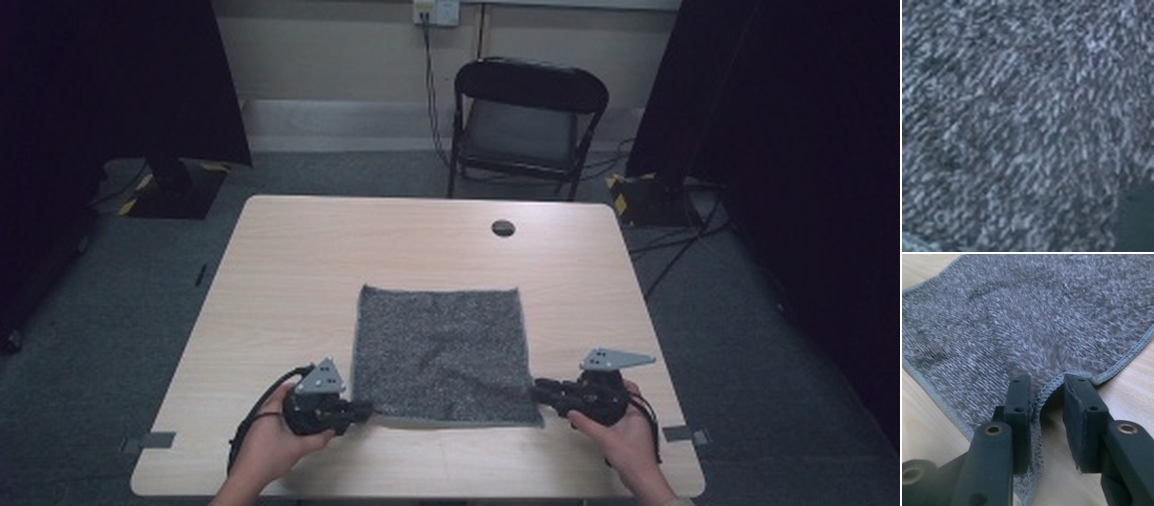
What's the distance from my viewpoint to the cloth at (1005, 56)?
Estimated at 14.9cm.
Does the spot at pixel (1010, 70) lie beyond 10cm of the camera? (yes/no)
Yes
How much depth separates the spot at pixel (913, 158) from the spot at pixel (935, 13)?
It's 3.9cm farther away.
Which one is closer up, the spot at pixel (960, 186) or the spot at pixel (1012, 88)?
The nearer one is the spot at pixel (960, 186).
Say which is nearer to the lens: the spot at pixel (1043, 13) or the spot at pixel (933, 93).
It looks like the spot at pixel (933, 93) is nearer.
